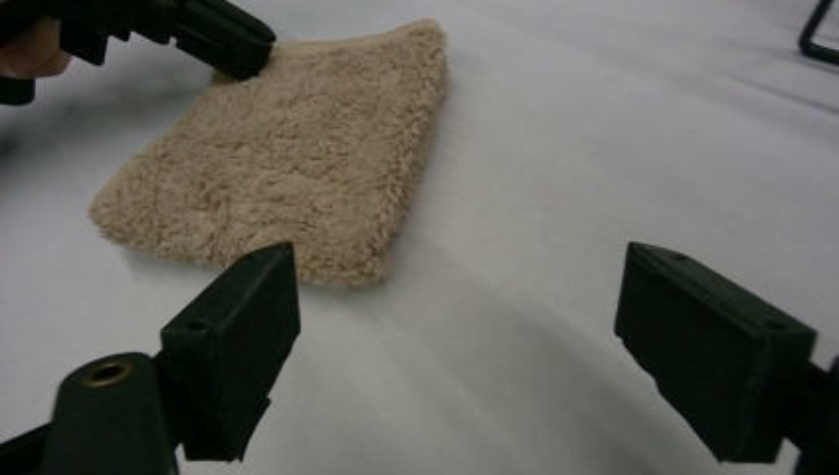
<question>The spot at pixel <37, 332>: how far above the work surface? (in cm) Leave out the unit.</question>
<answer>0.0</answer>
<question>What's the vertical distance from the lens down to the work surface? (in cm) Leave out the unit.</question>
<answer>13.3</answer>
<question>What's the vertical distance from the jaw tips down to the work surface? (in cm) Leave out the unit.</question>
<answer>3.5</answer>
